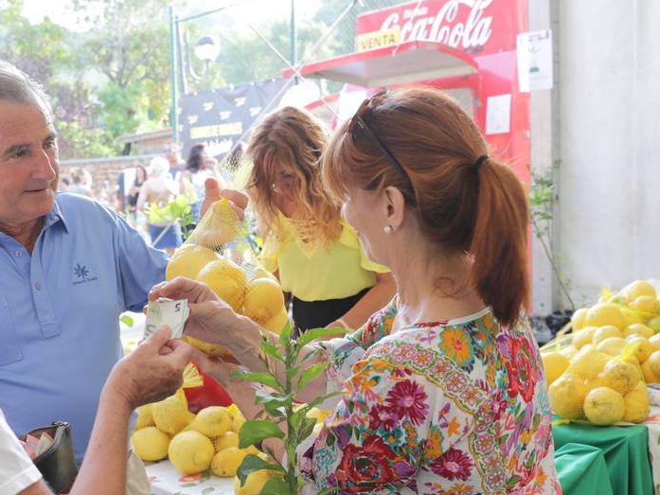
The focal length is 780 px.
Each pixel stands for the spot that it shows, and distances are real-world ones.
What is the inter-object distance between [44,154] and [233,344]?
2.01ft

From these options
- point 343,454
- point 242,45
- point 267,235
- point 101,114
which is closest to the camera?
point 343,454

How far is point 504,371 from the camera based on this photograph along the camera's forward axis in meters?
1.18

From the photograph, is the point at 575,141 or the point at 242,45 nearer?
the point at 575,141

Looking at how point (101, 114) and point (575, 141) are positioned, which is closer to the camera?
point (575, 141)

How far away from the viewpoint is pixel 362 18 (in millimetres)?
9365

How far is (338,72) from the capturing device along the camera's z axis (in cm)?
715

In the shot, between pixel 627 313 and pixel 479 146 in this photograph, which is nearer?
pixel 479 146

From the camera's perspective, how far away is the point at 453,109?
1241mm

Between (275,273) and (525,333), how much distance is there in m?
1.71

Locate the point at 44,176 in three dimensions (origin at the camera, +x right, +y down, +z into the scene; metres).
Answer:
(-0.61, -0.15, 1.64)

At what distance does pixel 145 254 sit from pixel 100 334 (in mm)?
245

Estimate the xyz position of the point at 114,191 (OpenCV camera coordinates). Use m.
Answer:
(-4.81, -1.24, 17.13)

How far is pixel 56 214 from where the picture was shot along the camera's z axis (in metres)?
1.72

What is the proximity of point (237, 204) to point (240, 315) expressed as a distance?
440 millimetres

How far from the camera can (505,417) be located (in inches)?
45.6

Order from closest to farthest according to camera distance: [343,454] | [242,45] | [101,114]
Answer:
1. [343,454]
2. [101,114]
3. [242,45]

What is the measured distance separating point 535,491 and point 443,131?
0.59 metres

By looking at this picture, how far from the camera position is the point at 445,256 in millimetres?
1231

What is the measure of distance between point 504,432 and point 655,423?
126cm

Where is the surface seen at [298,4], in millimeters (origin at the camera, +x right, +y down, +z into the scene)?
(-505, -3707, 12308)

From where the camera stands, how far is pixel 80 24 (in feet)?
99.2

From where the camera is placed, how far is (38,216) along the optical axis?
5.47ft
